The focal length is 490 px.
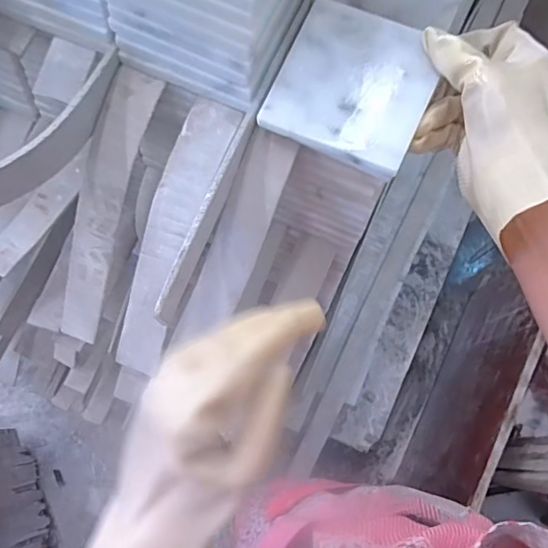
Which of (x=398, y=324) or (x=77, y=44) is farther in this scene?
(x=398, y=324)

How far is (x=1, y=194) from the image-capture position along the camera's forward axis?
338 millimetres

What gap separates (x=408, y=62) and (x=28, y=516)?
1201mm

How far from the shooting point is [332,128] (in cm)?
33.7

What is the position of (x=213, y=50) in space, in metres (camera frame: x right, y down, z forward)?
(-0.039, -0.138, 0.333)

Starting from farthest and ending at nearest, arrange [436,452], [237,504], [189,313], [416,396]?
[416,396] → [436,452] → [189,313] → [237,504]

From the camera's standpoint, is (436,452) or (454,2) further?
(436,452)

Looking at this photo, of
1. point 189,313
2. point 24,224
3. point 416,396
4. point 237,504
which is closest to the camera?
point 237,504

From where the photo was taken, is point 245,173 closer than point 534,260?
No

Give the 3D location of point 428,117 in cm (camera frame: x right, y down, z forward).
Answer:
(10.2, -10.0, 34.3)

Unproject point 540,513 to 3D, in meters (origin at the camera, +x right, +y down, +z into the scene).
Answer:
(0.636, 0.574, 1.098)

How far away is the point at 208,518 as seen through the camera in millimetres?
228

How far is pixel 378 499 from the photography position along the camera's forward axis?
0.410 metres

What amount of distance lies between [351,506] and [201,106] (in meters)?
0.346

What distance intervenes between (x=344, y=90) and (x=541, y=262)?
168mm

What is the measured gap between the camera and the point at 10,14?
38.4cm

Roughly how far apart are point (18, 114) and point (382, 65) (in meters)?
0.351

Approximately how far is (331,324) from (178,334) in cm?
49.1

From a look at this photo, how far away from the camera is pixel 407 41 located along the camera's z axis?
1.152ft

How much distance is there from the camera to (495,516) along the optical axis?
1.133 metres

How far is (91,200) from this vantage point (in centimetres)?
38.6

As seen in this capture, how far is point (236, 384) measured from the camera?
0.727 ft

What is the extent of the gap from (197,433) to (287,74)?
25.3cm
